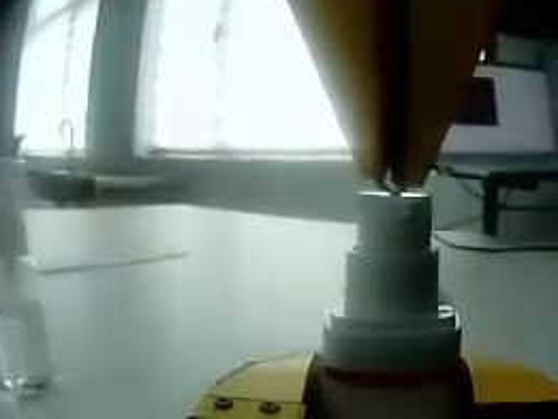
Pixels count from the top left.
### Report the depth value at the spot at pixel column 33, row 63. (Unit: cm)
That's 340.3 cm.

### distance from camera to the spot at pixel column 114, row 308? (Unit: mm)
It's roughly 366 mm from the lens.

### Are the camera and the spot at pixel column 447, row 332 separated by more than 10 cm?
no

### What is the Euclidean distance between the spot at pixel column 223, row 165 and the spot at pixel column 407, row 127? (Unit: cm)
I get 174.7 cm.

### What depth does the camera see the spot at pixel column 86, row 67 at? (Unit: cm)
It's 269.0 cm away.

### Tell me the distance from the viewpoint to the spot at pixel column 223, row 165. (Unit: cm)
Estimated at 180.9 cm.

